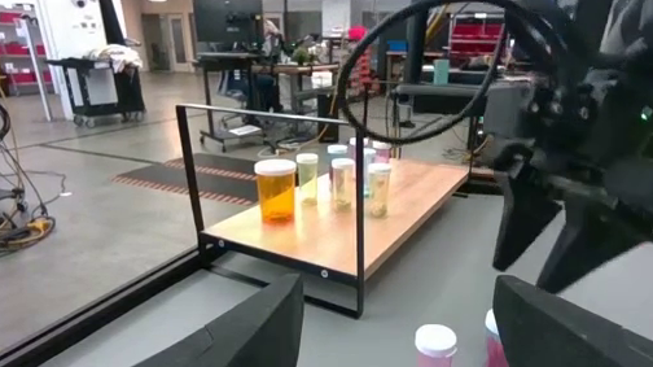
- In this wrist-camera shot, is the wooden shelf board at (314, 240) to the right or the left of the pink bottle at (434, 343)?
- Left.
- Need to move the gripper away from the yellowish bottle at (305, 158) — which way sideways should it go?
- Right.
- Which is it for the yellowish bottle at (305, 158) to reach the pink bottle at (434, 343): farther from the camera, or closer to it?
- Closer.
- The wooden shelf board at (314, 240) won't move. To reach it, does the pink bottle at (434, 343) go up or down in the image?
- Up.
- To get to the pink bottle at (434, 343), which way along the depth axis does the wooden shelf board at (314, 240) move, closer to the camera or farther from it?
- Closer.
